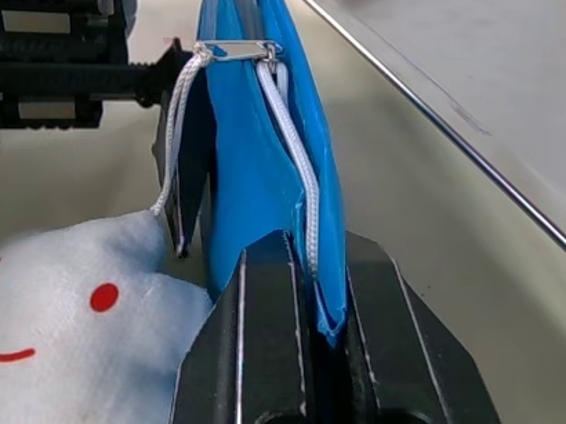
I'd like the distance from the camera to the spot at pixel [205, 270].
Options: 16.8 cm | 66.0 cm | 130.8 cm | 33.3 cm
16.8 cm

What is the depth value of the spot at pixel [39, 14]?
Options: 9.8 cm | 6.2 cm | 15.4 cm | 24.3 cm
15.4 cm

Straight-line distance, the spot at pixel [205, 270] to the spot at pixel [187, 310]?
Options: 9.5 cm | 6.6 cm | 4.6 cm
4.6 cm

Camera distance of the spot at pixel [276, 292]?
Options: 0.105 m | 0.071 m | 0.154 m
0.071 m

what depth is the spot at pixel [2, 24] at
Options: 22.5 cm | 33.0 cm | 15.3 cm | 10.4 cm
15.3 cm

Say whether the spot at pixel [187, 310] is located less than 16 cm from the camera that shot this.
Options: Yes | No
Yes

